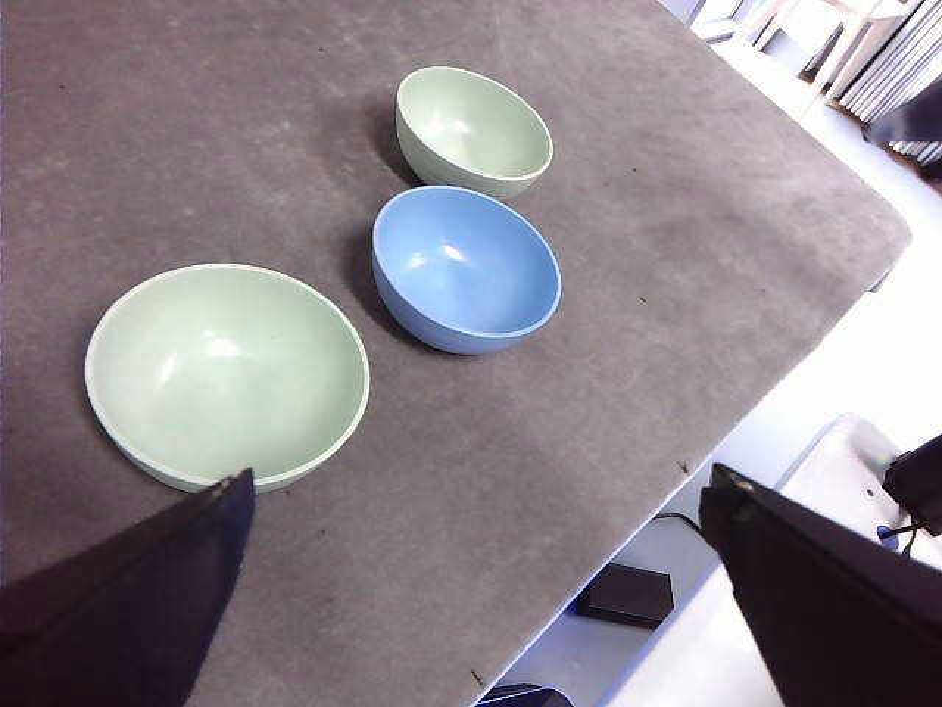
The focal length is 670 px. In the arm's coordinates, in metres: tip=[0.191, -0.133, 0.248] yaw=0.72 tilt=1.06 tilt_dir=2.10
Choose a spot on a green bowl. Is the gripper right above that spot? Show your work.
Green bowl: at (227, 373)
Where the gripper would land: below the image
Offset right in the image ≈ -0.080 m
Offset up in the image ≈ 0.178 m
Image right, in the arm's axes = (cos(yaw), sin(yaw)) = (cos(0.72), sin(0.72)) = (0.752, 0.659)
Image up, in the arm's axes = (-sin(yaw), cos(yaw)) = (-0.659, 0.752)
Move = offset right × image right + offset up × image up = -0.080 × (0.752, 0.659) + 0.178 × (-0.659, 0.752) = (-0.177, 0.081) m
Goal = tip + move = (0.191, -0.133) + (-0.177, 0.081) = (0.014, -0.052) m
Distance to move = √((-0.177)² + 0.081²) = 0.195 m
Lined up (within 0.02 m)? 0.195 ≥ 0.02, so no
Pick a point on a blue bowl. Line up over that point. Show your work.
Blue bowl: at (467, 267)
Where the gripper would land: below the image
Offset right in the image ≈ 0.068 m
Offset up in the image ≈ 0.319 m
Image right, in the arm's axes = (cos(yaw), sin(yaw)) = (cos(0.72), sin(0.72)) = (0.752, 0.659)
Image up, in the arm's axes = (-sin(yaw), cos(yaw)) = (-0.659, 0.752)
Move = offset right × image right + offset up × image up = 0.068 × (0.752, 0.659) + 0.319 × (-0.659, 0.752) = (-0.159, 0.285) m
Goal = tip + move = (0.191, -0.133) + (-0.159, 0.285) = (0.032, 0.152) m
Distance to move = √((-0.159)² + 0.285²) = 0.326 m
Already lined up (within 0.02 m)? 0.326 ≥ 0.02, so no
